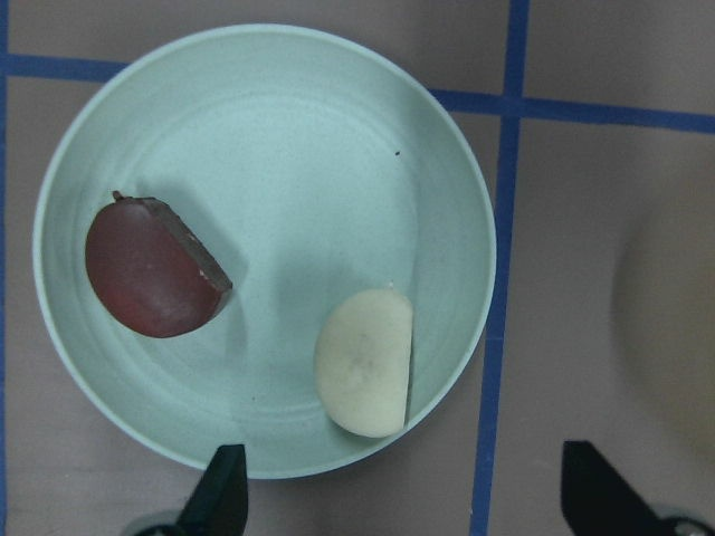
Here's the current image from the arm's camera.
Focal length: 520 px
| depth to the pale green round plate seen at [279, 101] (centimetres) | 24.0 |
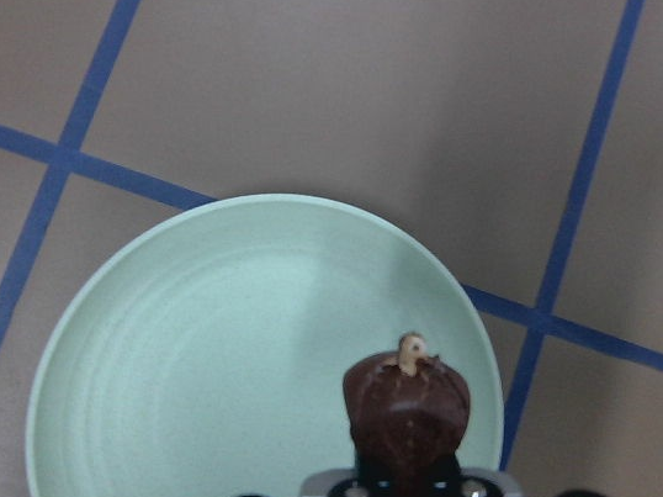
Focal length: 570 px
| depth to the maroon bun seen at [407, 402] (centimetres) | 13.8 |
